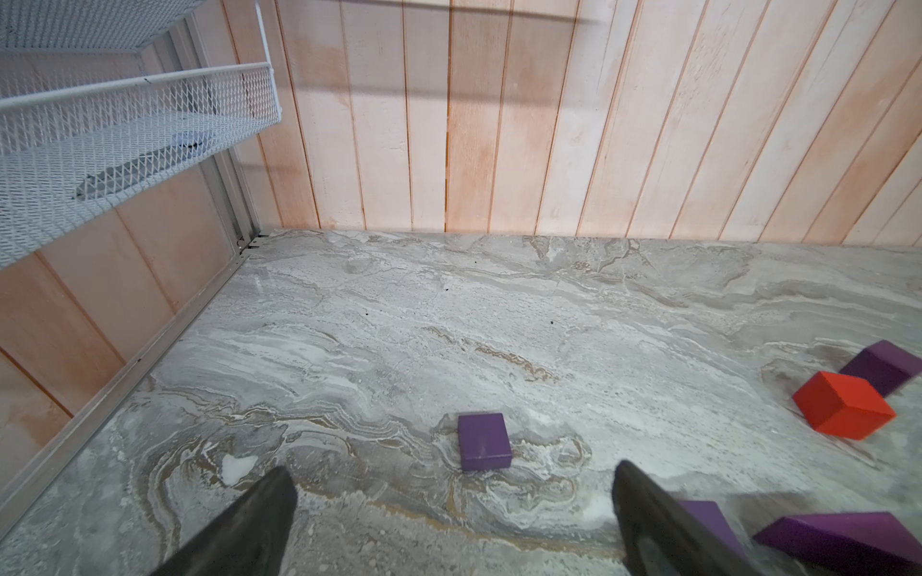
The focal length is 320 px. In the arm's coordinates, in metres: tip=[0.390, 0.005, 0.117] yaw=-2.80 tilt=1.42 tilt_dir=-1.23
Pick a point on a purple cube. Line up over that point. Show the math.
Purple cube: pixel (481, 428)
Spot straight below the gripper: below the picture
Gap right in the picture ≈ 0.020 m
Gap up in the picture ≈ 0.074 m
Picture right, in the arm's axes = (cos(yaw), sin(yaw)) = (cos(-2.80), sin(-2.80)) = (-0.942, -0.335)
Picture up, in the arm's axes = (-sin(yaw), cos(yaw)) = (0.335, -0.942)
Move = gap right * picture right + gap up * picture up = 0.020 * (-0.942, -0.335) + 0.074 * (0.335, -0.942) = (0.006, -0.076) m
Target = tip + move = (0.390, 0.005) + (0.006, -0.076) = (0.396, -0.071) m
Length of the move = sqrt(0.006^2 + (-0.076)^2) = 0.076 m
Lined up already (within 0.02 m)? 0.076 >= 0.02, so no
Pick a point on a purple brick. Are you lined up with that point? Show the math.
Purple brick: pixel (706, 510)
Spot straight below the gripper: below the picture
Gap right in the picture ≈ 0.139 m
Gap up in the picture ≈ 0.030 m
Picture right, in the arm's axes = (cos(yaw), sin(yaw)) = (cos(-2.80), sin(-2.80)) = (-0.942, -0.335)
Picture up, in the arm's axes = (-sin(yaw), cos(yaw)) = (0.335, -0.942)
Move = gap right * picture right + gap up * picture up = 0.139 * (-0.942, -0.335) + 0.030 * (0.335, -0.942) = (-0.121, -0.075) m
Target = tip + move = (0.390, 0.005) + (-0.121, -0.075) = (0.269, -0.070) m
Length of the move = sqrt((-0.121)^2 + (-0.075)^2) = 0.142 m
Lined up (within 0.02 m)? 0.142 >= 0.02, so no
